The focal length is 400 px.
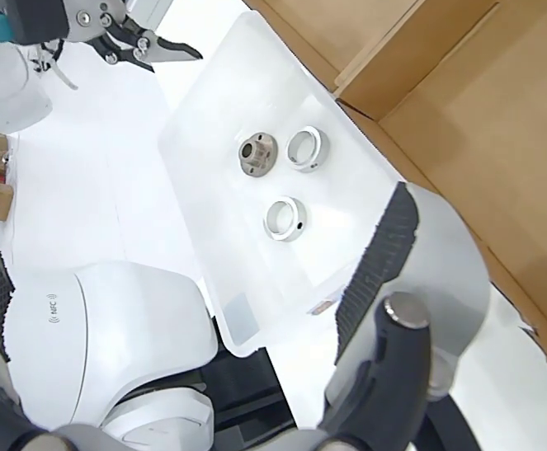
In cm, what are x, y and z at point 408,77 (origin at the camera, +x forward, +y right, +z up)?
(36.0, 11.6, 13.0)

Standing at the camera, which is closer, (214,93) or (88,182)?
(214,93)

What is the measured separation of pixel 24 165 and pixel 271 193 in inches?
185.98

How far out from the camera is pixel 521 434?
29.1 centimetres

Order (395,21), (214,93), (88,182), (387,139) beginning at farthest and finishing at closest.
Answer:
1. (88,182)
2. (214,93)
3. (387,139)
4. (395,21)

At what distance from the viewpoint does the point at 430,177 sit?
1.154 ft

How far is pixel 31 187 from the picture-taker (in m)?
3.807

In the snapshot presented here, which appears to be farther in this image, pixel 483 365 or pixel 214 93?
pixel 214 93

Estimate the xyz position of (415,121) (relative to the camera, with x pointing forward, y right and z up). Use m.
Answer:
(0.367, 0.122, 0.092)

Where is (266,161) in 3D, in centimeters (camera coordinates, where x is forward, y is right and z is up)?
(47.5, -1.3, 7.7)

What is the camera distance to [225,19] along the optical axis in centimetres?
60.2

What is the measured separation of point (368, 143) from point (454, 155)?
92 millimetres

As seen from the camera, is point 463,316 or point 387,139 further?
point 387,139

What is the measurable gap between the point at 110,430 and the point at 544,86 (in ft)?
1.715

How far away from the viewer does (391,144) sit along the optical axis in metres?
0.353

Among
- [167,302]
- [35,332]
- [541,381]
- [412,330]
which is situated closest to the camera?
[412,330]

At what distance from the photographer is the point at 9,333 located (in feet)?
1.272

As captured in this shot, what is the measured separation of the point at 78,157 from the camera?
9.946 ft

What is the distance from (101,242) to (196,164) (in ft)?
7.257

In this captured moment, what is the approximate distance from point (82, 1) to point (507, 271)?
363 millimetres

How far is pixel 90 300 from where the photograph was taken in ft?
1.539

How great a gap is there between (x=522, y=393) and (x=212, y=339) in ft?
1.213

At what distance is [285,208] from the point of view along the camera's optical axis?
18.11 inches
